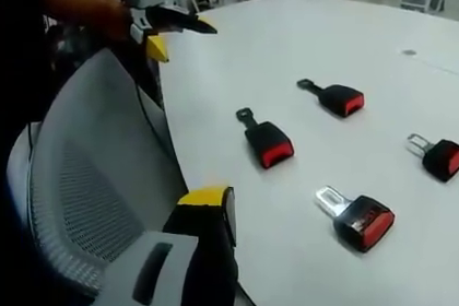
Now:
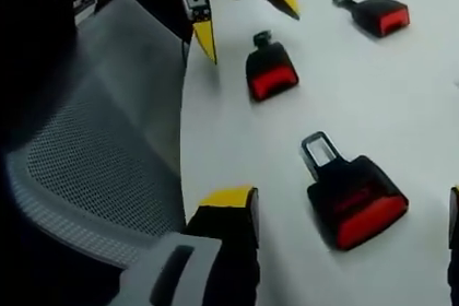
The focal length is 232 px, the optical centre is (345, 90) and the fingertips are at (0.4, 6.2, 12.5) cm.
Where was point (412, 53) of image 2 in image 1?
[369, 127]
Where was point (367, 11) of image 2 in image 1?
[332, 97]
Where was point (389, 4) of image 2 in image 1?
[349, 92]
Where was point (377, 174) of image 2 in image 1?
[373, 203]
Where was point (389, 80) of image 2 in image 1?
[358, 148]
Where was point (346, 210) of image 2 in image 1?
[362, 226]
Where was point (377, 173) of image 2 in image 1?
[373, 202]
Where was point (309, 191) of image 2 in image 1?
[334, 224]
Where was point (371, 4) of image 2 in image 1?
[334, 91]
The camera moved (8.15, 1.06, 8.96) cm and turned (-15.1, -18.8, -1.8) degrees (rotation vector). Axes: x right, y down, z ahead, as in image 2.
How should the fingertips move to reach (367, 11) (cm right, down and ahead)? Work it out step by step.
In image 1: (332, 97)
Lens distortion: small
Without the rotation = (332, 97) rotated by (15.1, 18.8, 1.8) degrees = (412, 34)
Shift in x = 412 - 367 = 45 px
Pixels from centre = 412 - 345 = 67 px
Depth = (focal length * move right - pixels from centre * move ahead) / shift = (232 * 8.15 - 67 * 8.96) / 45 = (1890.8 - 600.32) / 45 = 1290.48 / 45 = 28.7 cm
Right of the camera: about 2.9 cm
Down from the camera: about -10.2 cm
Offset = (right, down, depth) - fingertips = (2.9, -10.2, 28.7) - (0.4, 6.2, 12.5) = (2.5, -16.4, 16.2) cm
Between the fingers? no
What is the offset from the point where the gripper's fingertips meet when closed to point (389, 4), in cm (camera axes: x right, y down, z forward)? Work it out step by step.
In image 1: (349, 92)
Lens distortion: too large to triangulate
Estimated depth: about 28.2 cm
Right of the camera: about 5.7 cm
Down from the camera: about -11.1 cm
Offset = (right, down, depth) - fingertips = (5.7, -11.1, 28.2) - (0.4, 6.2, 12.5) = (5.3, -17.3, 15.7) cm
Between the fingers? no
